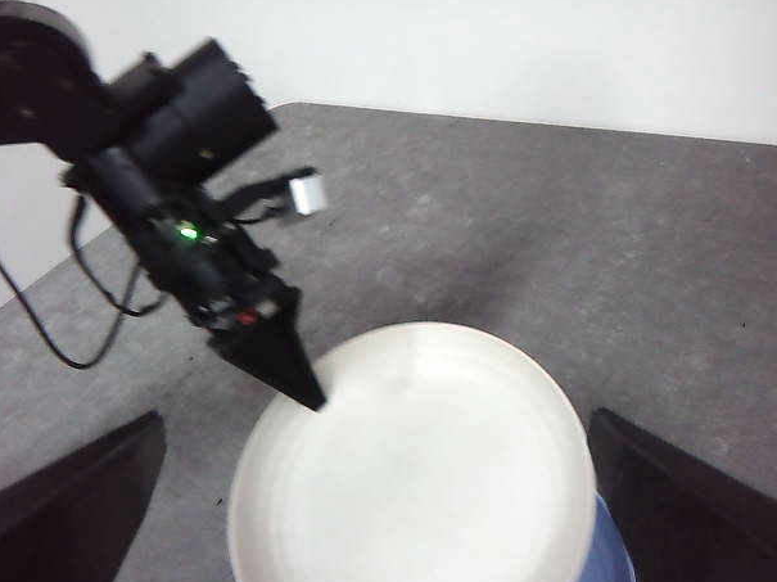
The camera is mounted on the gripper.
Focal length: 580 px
To be level with the white plate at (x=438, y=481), the gripper must still advance 6.3 in.
The lateral and vertical move bringing the gripper in line with the white plate is 1.4 in to the right and 5.8 in down.
